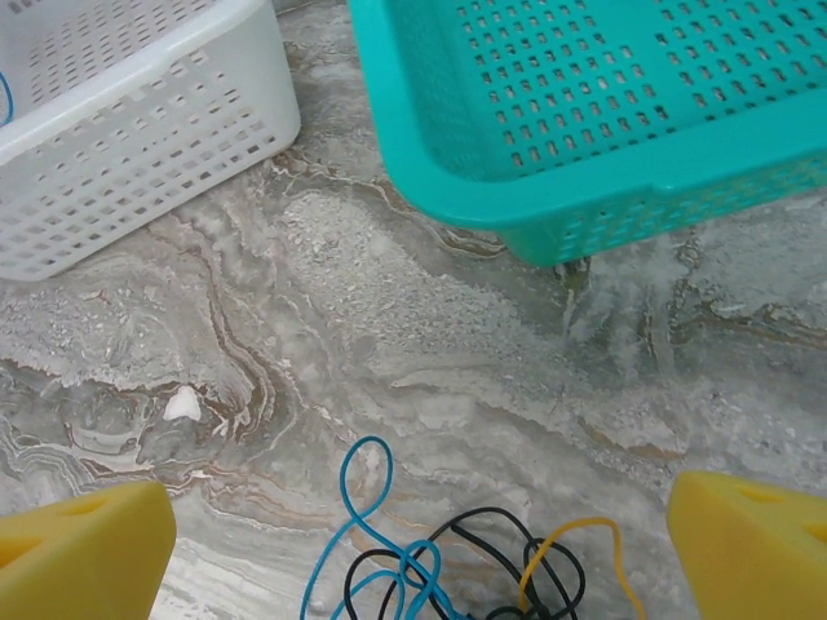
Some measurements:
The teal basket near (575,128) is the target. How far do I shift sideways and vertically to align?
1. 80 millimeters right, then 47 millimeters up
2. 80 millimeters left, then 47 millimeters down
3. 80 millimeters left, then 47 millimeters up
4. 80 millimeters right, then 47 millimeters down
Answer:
1
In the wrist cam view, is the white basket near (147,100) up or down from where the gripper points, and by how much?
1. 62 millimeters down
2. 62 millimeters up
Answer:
2
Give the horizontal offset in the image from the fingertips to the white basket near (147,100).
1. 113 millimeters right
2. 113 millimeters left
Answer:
2
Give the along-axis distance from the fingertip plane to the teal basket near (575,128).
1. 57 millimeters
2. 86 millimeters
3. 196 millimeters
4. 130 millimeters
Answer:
3
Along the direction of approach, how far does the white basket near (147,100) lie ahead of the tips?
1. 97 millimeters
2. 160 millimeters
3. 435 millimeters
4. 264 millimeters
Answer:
2
